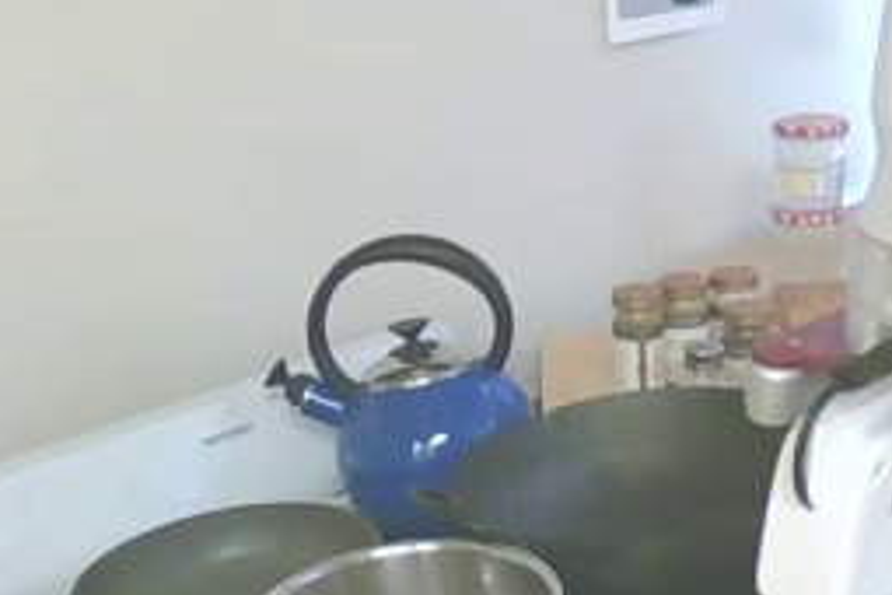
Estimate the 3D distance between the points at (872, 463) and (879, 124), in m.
0.122
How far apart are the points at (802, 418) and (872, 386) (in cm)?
3.7
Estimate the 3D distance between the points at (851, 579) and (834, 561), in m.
0.013
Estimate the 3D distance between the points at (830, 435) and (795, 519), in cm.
3.3
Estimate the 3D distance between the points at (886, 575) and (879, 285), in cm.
10.6
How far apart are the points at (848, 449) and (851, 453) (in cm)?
0.2
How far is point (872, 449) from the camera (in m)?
0.467
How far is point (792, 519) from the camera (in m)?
0.483
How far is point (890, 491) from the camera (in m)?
0.490
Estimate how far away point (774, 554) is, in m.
0.492
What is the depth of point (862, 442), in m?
0.465
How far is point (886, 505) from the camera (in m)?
0.485
